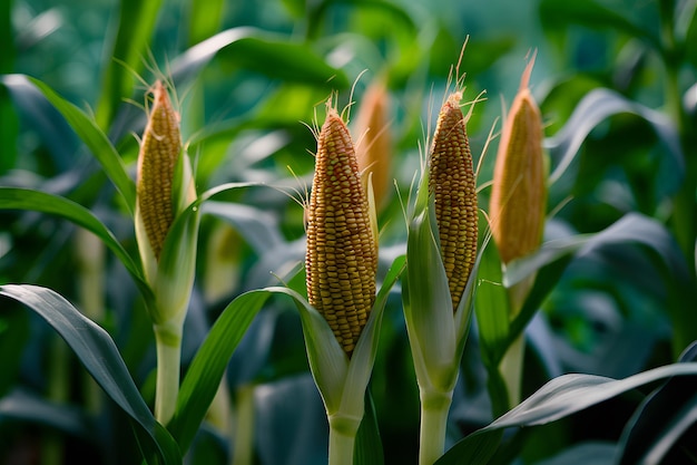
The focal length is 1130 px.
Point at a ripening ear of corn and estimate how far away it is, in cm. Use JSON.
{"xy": [519, 211], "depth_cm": 95.9}
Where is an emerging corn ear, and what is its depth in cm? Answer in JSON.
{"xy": [167, 239], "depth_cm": 86.1}
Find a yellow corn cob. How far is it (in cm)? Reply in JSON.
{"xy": [341, 238], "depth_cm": 76.9}
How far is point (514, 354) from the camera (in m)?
0.987
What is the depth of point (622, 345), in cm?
125.1
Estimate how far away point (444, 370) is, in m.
0.797
